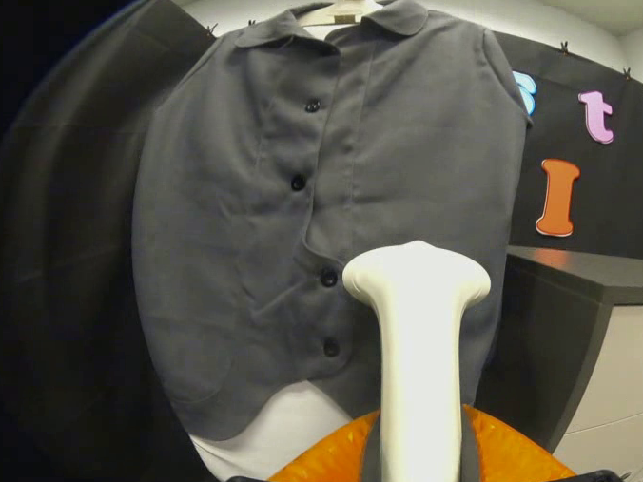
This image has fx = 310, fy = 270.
Point (464, 57) closer than 20 cm to the lens? -> no
How far away does point (302, 307) sit from the point where this was shot (cm)? Tell me briefly. -> Depth: 29.6 cm.
Range to point (524, 443) (cm)? Answer in a sentence. -> I'd estimate 6.8 cm.
Which sits further from the lens, point (327, 387) or point (412, 424)? Answer in a sentence. -> I'd go with point (327, 387).
Please tell me the depth of point (544, 187) as seen from the camera. Measure in cm. Tell me briefly. -> Looks like 86.9 cm.
